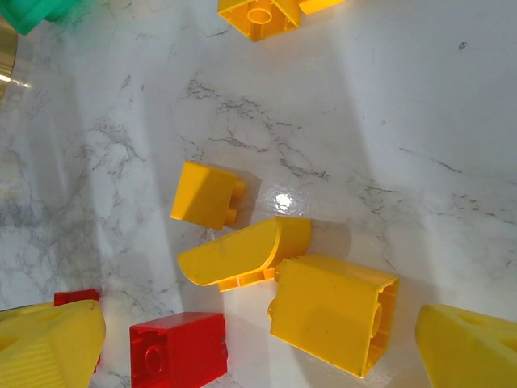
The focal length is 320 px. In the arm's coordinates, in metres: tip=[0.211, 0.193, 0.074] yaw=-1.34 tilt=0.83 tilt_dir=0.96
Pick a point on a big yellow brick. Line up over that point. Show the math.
Big yellow brick: pixel (335, 311)
Where the gripper would land: (310, 304)
Error right in the picture ≈ 0.010 m
Error up in the picture ≈ -0.001 m
Picture right, in the arm's axes = (cos(yaw), sin(yaw)) = (cos(-1.34), sin(-1.34)) = (0.229, -0.973)
Picture up, in the arm's axes = (-sin(yaw), cos(yaw)) = (0.973, 0.229)
Move = error right · picture right + error up · picture up = 0.010 · (0.229, -0.973) + (-0.001) · (0.973, 0.229) = (0.001, -0.010) m
New position = tip + move = (0.211, 0.193) + (0.001, -0.010) = (0.212, 0.183) m
Distance to move = √(0.001² + (-0.010)²) = 0.010 m
Lined up to begin with (within 0.02 m)? 0.010 < 0.02, so yes
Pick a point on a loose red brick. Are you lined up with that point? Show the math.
Loose red brick: pixel (178, 349)
Where the gripper would land: (310, 304)
Error right in the picture ≈ -0.068 m
Error up in the picture ≈ -0.027 m
Picture right, in the arm's axes = (cos(yaw), sin(yaw)) = (cos(-1.34), sin(-1.34)) = (0.229, -0.973)
Picture up, in the arm's axes = (-sin(yaw), cos(yaw)) = (0.973, 0.229)
Move = error right · picture right + error up · picture up = -0.068 · (0.229, -0.973) + (-0.027) · (0.973, 0.229) = (-0.042, 0.060) m
New position = tip + move = (0.211, 0.193) + (-0.042, 0.060) = (0.169, 0.253) m
Distance to move = √((-0.042)² + 0.060²) = 0.073 m
Lined up (within 0.02 m)? 0.073 ≥ 0.02, so no
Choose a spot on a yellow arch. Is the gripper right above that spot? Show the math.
Yellow arch: pixel (242, 255)
Where the gripper would land: (310, 304)
Error right in the picture ≈ -0.032 m
Error up in the picture ≈ 0.018 m
Picture right, in the arm's axes = (cos(yaw), sin(yaw)) = (cos(-1.34), sin(-1.34)) = (0.229, -0.973)
Picture up, in the arm's axes = (-sin(yaw), cos(yaw)) = (0.973, 0.229)
Move = error right · picture right + error up · picture up = -0.032 · (0.229, -0.973) + 0.018 · (0.973, 0.229) = (0.010, 0.035) m
New position = tip + move = (0.211, 0.193) + (0.010, 0.035) = (0.221, 0.228) m
Distance to move = √(0.010² + 0.035²) = 0.036 m
Lined up (within 0.02 m)? 0.036 ≥ 0.02, so no
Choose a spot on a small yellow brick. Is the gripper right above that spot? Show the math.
Small yellow brick: pixel (206, 194)
Where the gripper would land: (310, 304)
Error right in the picture ≈ -0.065 m
Error up in the picture ≈ 0.048 m
Picture right, in the arm's axes = (cos(yaw), sin(yaw)) = (cos(-1.34), sin(-1.34)) = (0.229, -0.973)
Picture up, in the arm's axes = (-sin(yaw), cos(yaw)) = (0.973, 0.229)
Move = error right · picture right + error up · picture up = -0.065 · (0.229, -0.973) + 0.048 · (0.973, 0.229) = (0.032, 0.074) m
New position = tip + move = (0.211, 0.193) + (0.032, 0.074) = (0.243, 0.267) m
Distance to move = √(0.032² + 0.074²) = 0.081 m
Lined up (within 0.02 m)? 0.081 ≥ 0.02, so no
